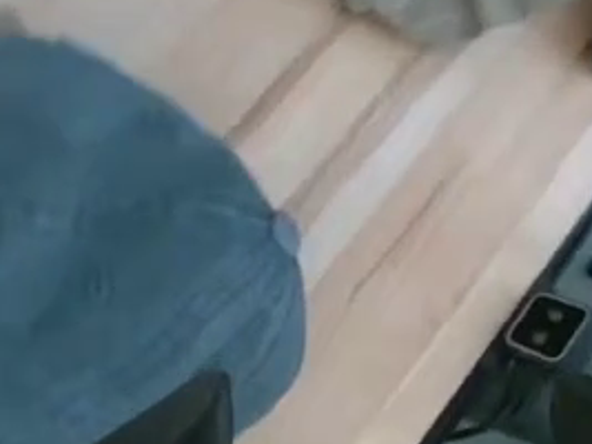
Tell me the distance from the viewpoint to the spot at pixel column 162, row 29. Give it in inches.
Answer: 12.9 in
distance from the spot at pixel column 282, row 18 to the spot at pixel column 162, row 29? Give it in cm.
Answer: 6.3 cm
